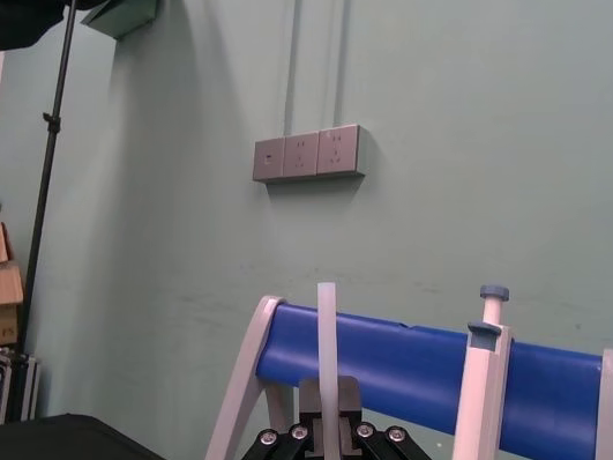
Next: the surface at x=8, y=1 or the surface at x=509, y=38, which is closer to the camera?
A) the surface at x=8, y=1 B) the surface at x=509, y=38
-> B
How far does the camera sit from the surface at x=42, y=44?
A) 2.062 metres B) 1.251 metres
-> A
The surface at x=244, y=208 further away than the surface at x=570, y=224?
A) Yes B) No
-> A
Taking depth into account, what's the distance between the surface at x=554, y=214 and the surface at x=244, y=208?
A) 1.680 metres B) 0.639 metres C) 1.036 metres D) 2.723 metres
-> B
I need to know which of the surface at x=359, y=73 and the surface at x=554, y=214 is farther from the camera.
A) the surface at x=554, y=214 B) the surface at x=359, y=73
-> B
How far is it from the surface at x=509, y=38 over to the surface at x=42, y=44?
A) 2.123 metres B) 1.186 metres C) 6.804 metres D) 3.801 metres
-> A
